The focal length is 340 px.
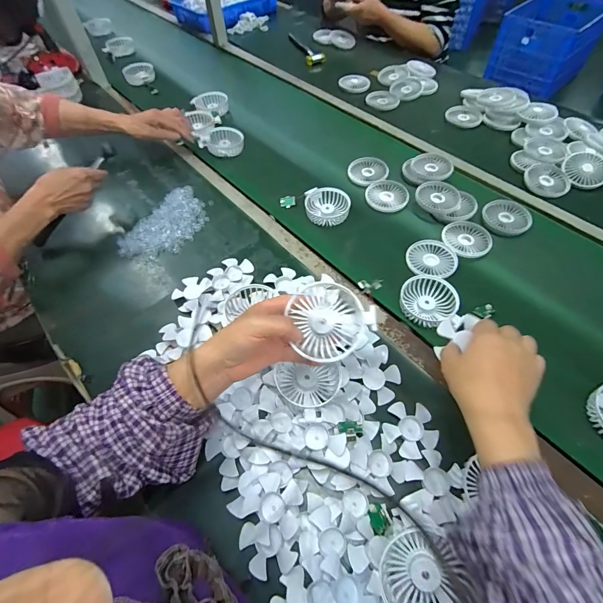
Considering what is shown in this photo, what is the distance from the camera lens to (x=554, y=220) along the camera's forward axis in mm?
686

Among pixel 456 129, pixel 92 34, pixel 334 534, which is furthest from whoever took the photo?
pixel 92 34

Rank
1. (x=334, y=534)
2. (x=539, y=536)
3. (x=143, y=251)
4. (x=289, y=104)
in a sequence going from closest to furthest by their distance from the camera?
(x=539, y=536), (x=334, y=534), (x=143, y=251), (x=289, y=104)

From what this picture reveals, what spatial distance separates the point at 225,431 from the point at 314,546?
16.8cm

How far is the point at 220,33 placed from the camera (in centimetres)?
133.3

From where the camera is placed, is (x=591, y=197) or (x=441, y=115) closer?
(x=591, y=197)

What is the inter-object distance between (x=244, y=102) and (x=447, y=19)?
76.5 centimetres

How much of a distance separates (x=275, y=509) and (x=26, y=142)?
0.95m

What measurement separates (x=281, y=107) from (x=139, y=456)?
3.360 ft

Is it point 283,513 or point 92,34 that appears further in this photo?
point 92,34

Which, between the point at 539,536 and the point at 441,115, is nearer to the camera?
the point at 539,536

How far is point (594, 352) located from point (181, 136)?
0.90 metres

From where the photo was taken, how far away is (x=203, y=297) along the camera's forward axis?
58.7 cm

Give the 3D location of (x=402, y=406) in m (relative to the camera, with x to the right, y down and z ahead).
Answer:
(0.139, 0.145, 0.474)

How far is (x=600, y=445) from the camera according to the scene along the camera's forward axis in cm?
45.6

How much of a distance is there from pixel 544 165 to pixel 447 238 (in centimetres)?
32.5

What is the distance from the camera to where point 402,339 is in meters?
0.54

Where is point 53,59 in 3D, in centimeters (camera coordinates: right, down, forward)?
(-82.3, -80.1, 113.5)

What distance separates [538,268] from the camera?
0.62 metres

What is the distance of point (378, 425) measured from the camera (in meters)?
0.46

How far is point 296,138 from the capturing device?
1004 mm

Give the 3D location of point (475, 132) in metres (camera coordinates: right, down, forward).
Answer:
(0.444, -0.432, 0.876)

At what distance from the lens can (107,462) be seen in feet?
1.12
